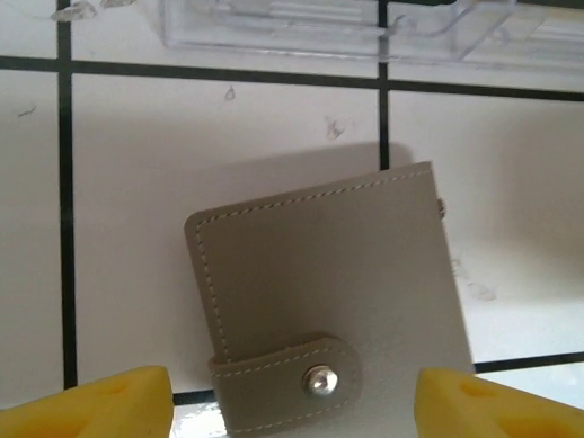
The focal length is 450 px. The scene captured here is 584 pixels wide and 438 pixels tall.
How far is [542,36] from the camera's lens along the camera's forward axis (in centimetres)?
16.6

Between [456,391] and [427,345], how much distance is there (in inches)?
2.37

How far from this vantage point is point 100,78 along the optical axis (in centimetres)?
13.0

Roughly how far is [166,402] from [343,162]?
9.0 centimetres

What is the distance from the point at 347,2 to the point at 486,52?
0.054 m

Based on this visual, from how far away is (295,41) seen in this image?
0.144 m

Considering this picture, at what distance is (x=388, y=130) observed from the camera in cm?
15.1

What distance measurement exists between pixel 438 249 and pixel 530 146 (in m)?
0.061

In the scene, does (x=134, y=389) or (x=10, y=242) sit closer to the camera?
(x=134, y=389)

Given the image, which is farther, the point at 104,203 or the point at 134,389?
the point at 104,203

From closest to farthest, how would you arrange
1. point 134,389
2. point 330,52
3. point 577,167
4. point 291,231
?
1. point 134,389
2. point 291,231
3. point 330,52
4. point 577,167

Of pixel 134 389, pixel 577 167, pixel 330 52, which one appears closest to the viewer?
pixel 134 389

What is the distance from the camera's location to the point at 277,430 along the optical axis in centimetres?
12.0

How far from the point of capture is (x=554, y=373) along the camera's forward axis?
0.167 m

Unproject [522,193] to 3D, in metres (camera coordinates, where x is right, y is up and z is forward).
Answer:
(0.085, 0.010, 0.164)

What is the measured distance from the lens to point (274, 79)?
14.2cm

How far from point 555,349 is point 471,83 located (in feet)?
0.341

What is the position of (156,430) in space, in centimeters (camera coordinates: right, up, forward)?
(-2.7, -4.1, 8.6)

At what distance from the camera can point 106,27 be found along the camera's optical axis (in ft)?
0.428

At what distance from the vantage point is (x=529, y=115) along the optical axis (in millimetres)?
165

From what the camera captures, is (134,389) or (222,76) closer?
(134,389)

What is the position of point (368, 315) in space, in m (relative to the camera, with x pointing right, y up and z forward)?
(0.022, -0.028, 0.129)
